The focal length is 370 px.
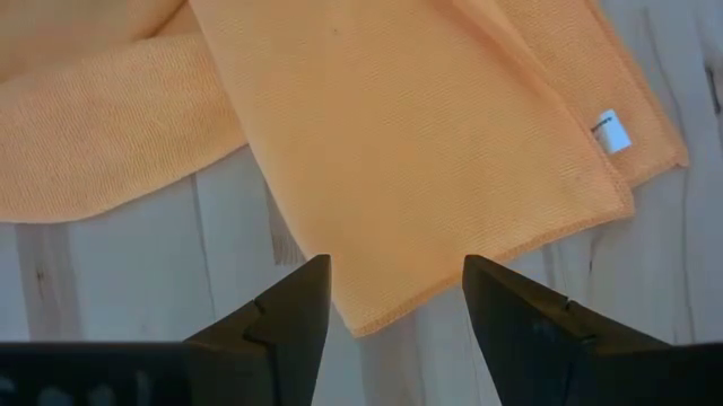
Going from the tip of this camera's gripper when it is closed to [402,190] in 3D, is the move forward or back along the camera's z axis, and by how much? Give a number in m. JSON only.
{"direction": "forward", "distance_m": 0.078}

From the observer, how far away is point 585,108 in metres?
0.20

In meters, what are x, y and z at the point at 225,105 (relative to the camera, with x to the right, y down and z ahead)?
(-0.076, -0.056, 0.203)

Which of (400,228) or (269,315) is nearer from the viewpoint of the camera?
(269,315)

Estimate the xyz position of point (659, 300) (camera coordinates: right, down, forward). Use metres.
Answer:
(0.164, 0.053, 0.200)

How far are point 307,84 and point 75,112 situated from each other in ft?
0.46

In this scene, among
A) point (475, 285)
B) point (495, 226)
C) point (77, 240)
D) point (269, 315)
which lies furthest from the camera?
point (77, 240)

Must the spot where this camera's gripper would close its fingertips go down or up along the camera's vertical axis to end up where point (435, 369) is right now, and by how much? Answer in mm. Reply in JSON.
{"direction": "down", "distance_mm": 78}

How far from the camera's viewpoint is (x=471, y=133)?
0.616 feet

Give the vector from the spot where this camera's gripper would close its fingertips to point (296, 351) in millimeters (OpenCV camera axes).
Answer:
(-23, 10, -38)

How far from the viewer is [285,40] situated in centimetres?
18.9

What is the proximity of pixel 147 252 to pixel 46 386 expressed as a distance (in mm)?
224

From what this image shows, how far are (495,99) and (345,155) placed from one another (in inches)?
3.25

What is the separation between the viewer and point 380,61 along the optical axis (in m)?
0.19

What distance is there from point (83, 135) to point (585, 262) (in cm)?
30.0

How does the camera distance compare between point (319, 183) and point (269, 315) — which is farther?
point (319, 183)

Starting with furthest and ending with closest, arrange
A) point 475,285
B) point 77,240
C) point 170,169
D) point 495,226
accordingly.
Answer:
point 77,240 → point 170,169 → point 495,226 → point 475,285

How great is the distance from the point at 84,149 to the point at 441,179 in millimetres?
209

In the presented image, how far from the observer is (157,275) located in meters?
0.23

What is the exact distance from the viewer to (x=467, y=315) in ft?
0.70

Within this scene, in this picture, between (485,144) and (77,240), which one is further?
(77,240)

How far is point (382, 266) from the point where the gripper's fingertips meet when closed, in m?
0.08

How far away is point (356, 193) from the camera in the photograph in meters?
0.19

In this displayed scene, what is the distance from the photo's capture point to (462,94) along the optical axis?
18.8 centimetres

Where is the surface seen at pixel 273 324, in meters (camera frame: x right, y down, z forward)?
(-0.016, 0.021, 0.064)

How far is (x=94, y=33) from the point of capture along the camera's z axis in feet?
0.73

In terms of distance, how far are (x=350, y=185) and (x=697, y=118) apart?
19.1 cm
